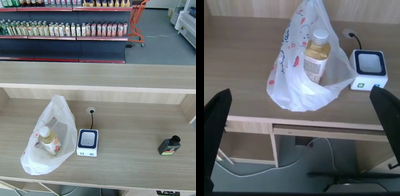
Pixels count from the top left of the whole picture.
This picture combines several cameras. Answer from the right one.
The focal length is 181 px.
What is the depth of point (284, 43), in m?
0.52
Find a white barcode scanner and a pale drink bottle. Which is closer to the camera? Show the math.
White barcode scanner: at (368, 68), depth ≈ 51.6 cm
Pale drink bottle: at (315, 55), depth ≈ 44.0 cm
Depths: 44.0 < 51.6
Closer to the camera: pale drink bottle
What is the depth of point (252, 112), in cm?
49.9
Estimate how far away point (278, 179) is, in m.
1.06
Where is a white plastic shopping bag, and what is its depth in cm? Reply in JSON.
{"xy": [300, 75], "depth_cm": 41.2}
